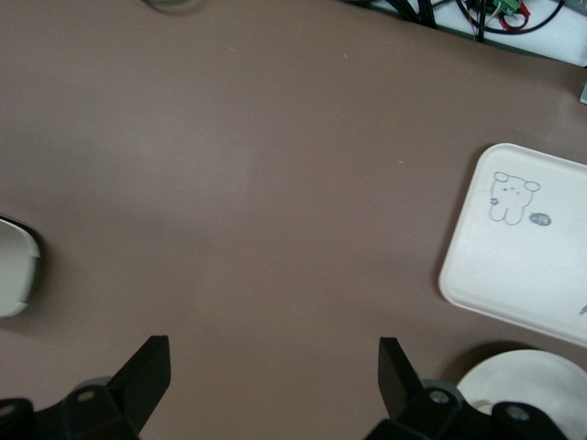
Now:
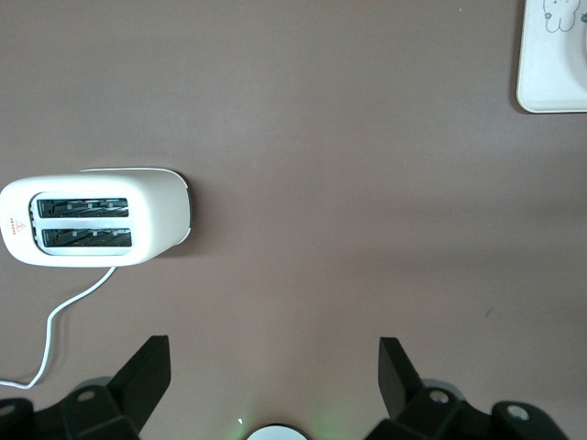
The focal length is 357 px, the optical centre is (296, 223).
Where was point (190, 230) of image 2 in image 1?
[26, 305]
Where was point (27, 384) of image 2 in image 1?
out of view
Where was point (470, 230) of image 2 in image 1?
[348, 414]
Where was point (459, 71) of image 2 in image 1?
[383, 227]
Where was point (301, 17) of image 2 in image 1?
[223, 112]
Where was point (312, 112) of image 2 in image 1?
[204, 217]
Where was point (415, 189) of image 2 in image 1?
[296, 344]
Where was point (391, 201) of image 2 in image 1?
[264, 348]
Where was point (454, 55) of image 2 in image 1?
[381, 208]
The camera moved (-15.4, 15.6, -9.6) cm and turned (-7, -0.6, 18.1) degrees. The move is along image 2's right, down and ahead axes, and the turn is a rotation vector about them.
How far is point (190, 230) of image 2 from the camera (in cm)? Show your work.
In image 1: (26, 305)
Lens distortion: small
With the camera's turn undone = (26, 305) rotated by (7, 0.6, -18.1) degrees = (71, 336)
Disparity in x = 71 - 190 = -119 px
Pixels from centre = 71 - 296 = -225 px
Depth = (focal length · move right - pixels from centre · move ahead) / disparity = (357 · (-15.4) - (-225) · (-9.6)) / (-119) = (-5497.8 - 2160) / (-119) = -7657.8 / (-119) = 64.4 cm
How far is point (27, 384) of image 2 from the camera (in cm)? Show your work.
In image 1: out of view, so can't triangulate
Depth by eye ≈ 71.1 cm
